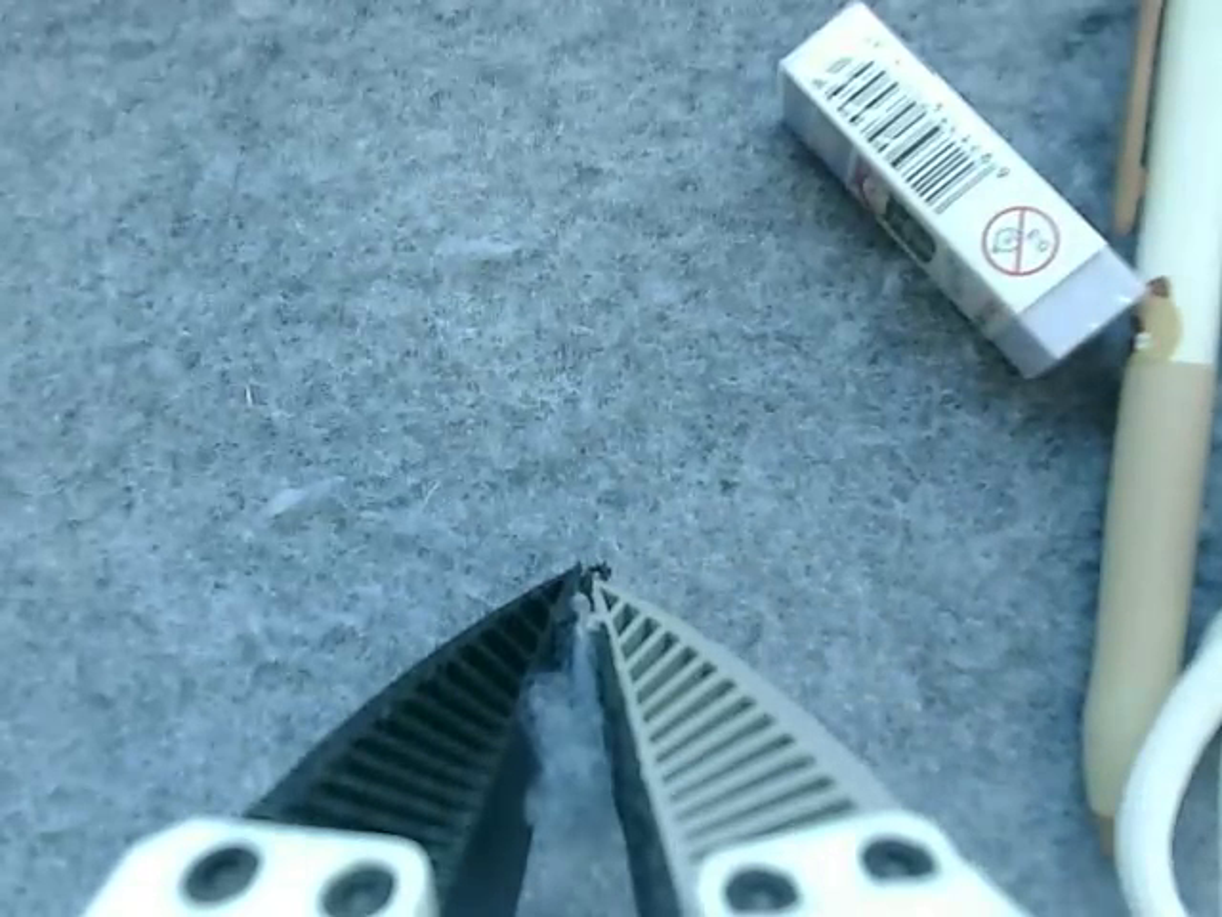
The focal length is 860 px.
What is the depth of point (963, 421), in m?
0.130
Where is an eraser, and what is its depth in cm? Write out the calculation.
Position in the image: (946, 182)
Endpoints: (802, 45), (1092, 335)
Size in the image = √((1092 - 802)² + (335 - 45)²) = 410 px
True size ≈ 5.8 cm
Distance = focal length · true size / size in the image = 860 · 5.8 / 410 = 12.2 cm
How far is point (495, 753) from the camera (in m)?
0.095
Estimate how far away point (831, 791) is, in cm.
8.5
